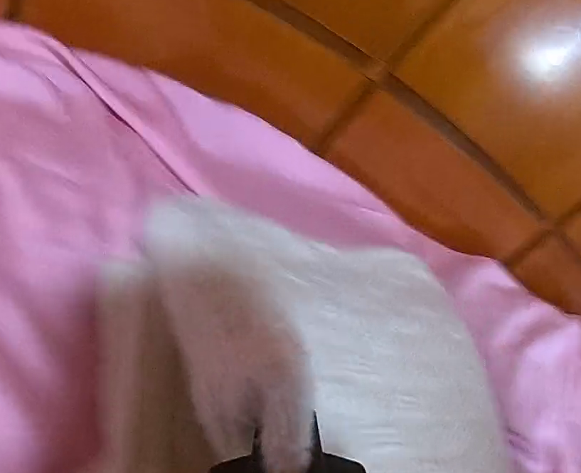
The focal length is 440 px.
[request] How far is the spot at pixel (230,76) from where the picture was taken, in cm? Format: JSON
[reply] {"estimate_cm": 46.8}
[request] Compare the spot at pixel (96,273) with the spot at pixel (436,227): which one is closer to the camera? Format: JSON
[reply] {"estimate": "spot at pixel (96,273)"}
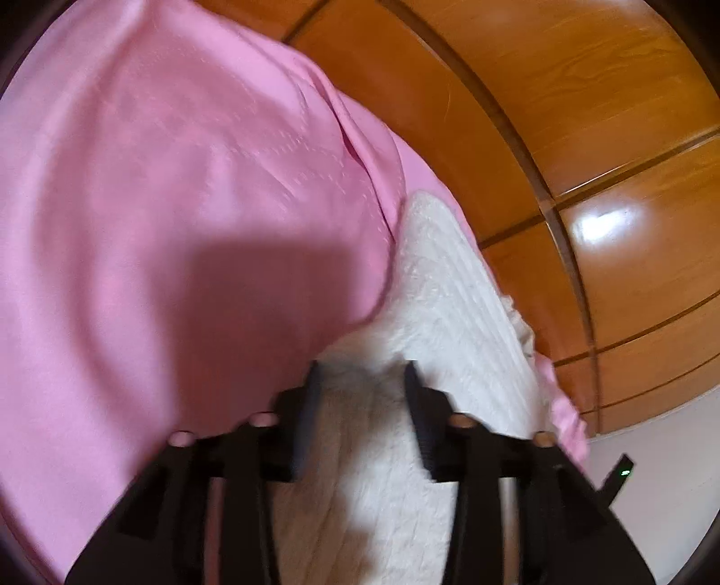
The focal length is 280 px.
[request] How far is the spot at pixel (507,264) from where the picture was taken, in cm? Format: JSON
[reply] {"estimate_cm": 42.1}
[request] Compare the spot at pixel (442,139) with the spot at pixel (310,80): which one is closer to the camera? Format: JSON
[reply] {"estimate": "spot at pixel (310,80)"}
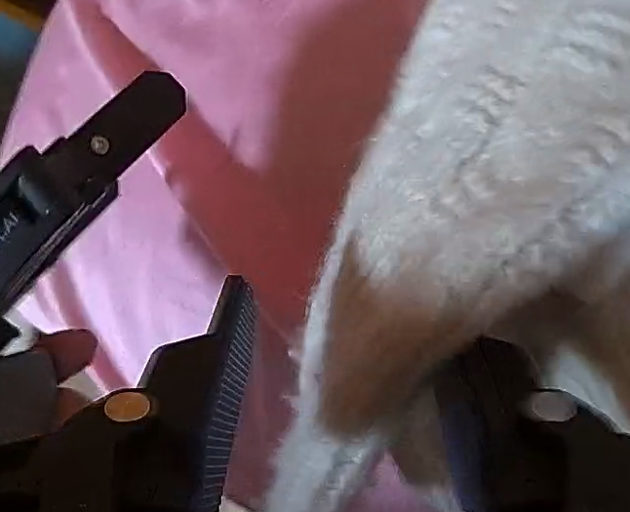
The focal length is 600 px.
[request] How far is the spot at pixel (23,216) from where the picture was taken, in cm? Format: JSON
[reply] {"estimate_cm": 17.2}
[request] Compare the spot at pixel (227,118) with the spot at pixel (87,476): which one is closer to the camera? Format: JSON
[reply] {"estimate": "spot at pixel (87,476)"}
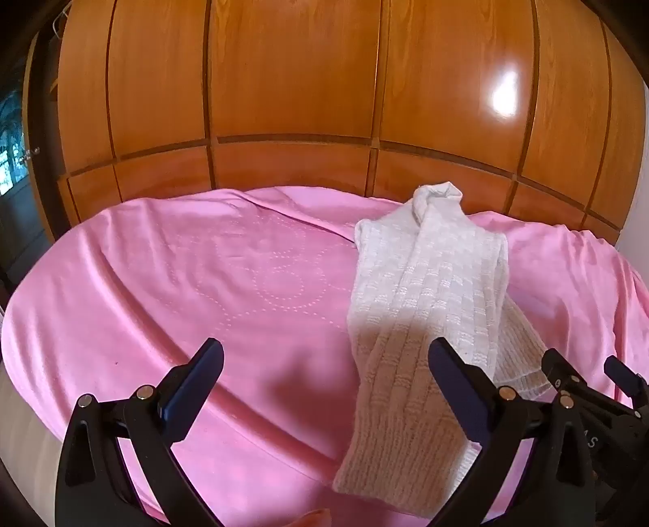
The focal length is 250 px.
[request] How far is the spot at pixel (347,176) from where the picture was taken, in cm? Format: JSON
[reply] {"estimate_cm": 53.2}
